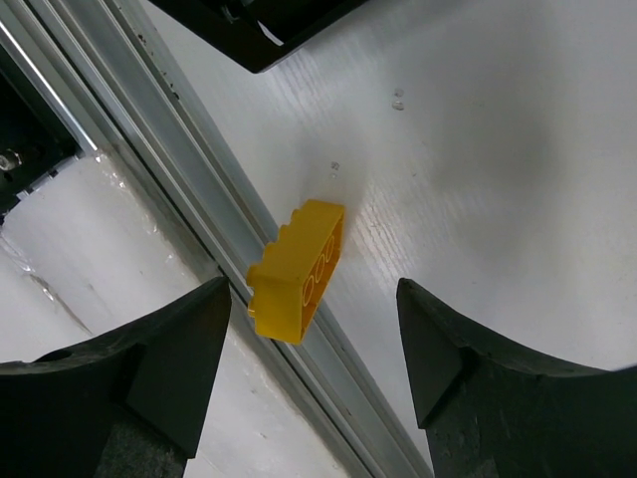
Straight-line range from the fingertips to the yellow brick at (x=297, y=270): 0.9 cm.
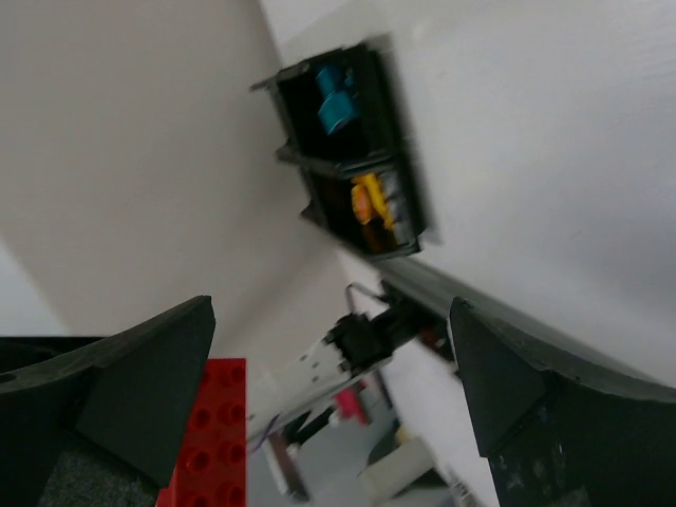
Straight-line range from the fingertips to the red lego at (x=206, y=444): 7.8 cm.
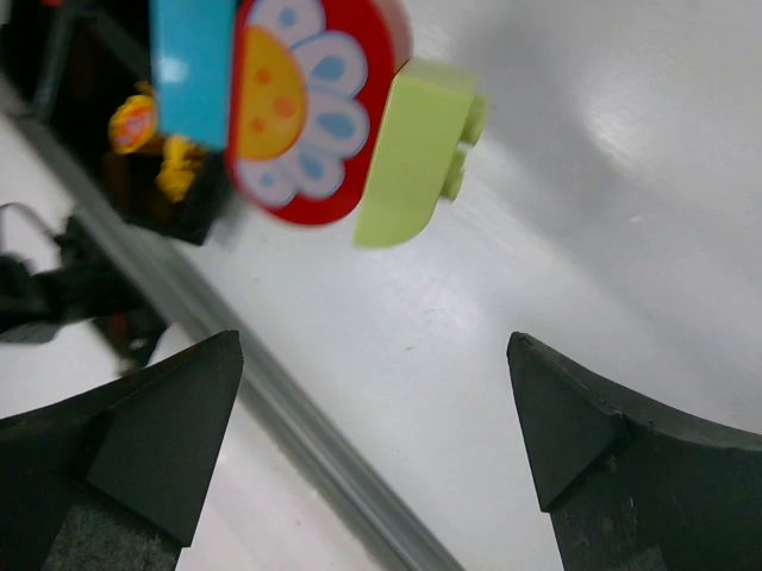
Straight-line range from the fingertips to the blurred cyan brick at (x=191, y=66): 9.1 cm.
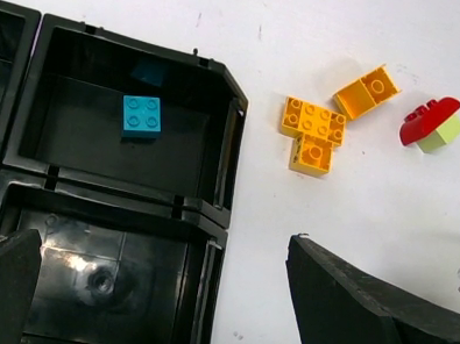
Straight-line range from the fingertips to the black four-compartment tray at (x=19, y=163): 18.9 cm.
